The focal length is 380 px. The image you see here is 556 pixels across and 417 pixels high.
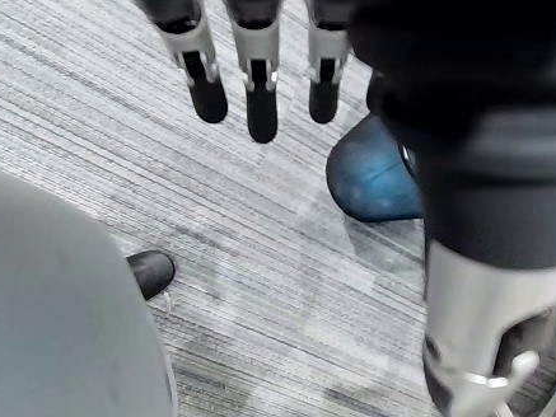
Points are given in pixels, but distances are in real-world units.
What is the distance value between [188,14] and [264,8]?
24mm

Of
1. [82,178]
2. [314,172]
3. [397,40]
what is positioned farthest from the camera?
[314,172]

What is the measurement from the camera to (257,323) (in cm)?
60.1

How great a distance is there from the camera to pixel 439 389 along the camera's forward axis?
8.7 cm

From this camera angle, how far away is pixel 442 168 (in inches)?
2.16

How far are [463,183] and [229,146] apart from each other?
0.585m

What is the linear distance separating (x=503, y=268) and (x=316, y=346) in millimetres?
612

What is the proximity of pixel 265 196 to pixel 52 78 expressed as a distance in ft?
1.119

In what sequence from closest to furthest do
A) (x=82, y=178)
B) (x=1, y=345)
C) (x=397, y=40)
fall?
(x=397, y=40)
(x=1, y=345)
(x=82, y=178)

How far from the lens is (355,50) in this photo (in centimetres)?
5.9

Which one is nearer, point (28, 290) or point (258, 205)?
point (28, 290)

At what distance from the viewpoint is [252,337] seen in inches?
23.45

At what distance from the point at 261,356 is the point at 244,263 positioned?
0.474ft

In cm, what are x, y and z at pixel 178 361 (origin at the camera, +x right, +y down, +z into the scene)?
(-13.9, 21.7, 55.5)

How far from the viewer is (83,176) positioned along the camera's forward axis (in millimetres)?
542

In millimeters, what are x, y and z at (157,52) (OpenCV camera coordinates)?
(-184, -240, 600)

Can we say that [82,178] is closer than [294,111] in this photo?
Yes

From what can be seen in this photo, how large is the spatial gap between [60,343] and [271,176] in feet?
1.633

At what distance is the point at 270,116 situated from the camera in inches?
6.69

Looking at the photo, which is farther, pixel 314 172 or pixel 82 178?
pixel 314 172

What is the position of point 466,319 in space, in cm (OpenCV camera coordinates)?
(3.4, 2.0, 6.7)

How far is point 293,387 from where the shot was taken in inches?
23.92

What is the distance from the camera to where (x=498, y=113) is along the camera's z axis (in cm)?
4.7
